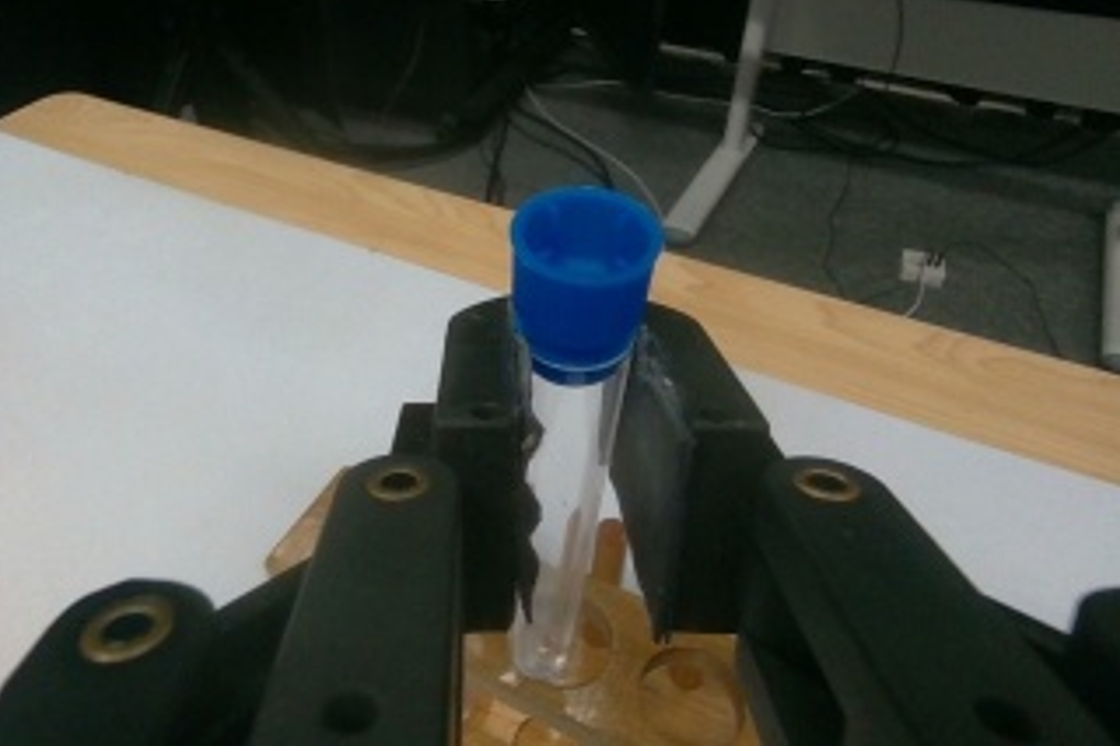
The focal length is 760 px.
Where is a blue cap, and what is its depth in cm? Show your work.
Position in the image: (589, 232)
Edge pixels: (588, 187), (588, 380)
Size in pixels = 380 - 187 = 193 px
Actual size ≈ 2.0 cm
Depth = focal length × actual size / size in pixels = 760 × 2.0 / 193 = 7.9 cm
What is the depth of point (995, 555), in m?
0.280
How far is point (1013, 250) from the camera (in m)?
1.441
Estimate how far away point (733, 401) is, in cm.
7.8
